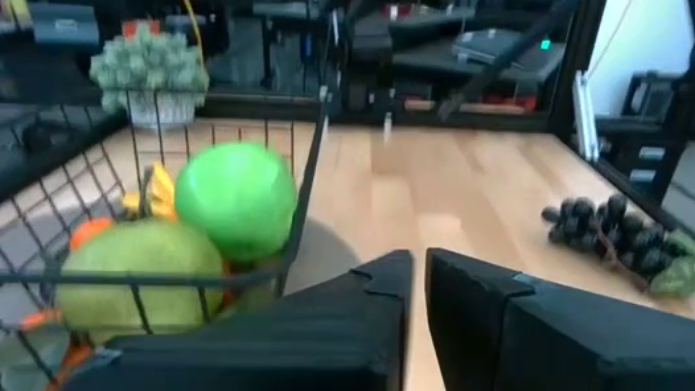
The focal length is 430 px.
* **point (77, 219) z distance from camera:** 42.5 cm
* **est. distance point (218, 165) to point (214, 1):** 223.2 cm
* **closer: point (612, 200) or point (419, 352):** point (419, 352)
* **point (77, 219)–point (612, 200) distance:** 51.9 cm
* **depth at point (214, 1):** 221.7 cm
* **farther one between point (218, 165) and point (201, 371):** point (218, 165)
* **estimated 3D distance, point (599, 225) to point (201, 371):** 44.8 cm
